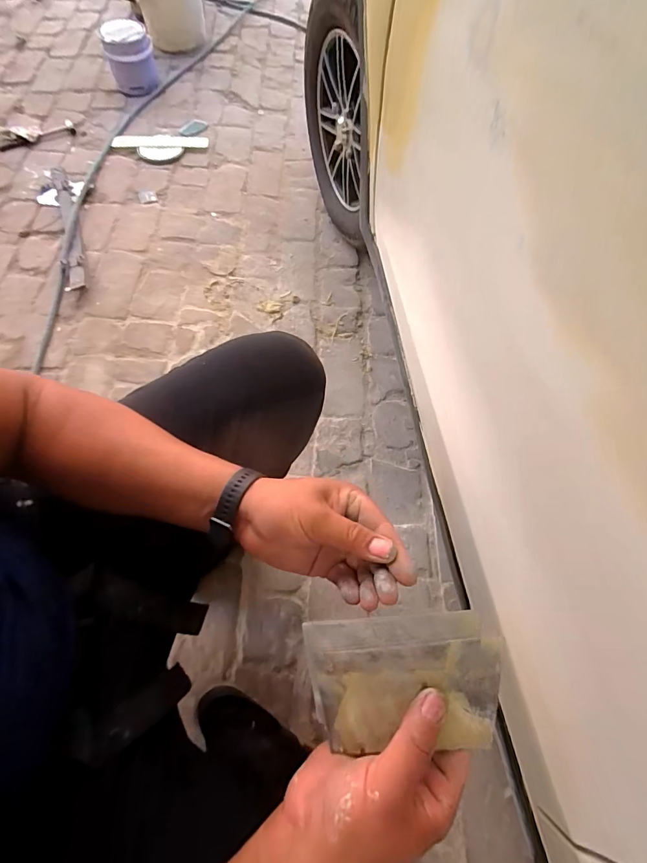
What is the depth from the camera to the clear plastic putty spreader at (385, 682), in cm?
28.9
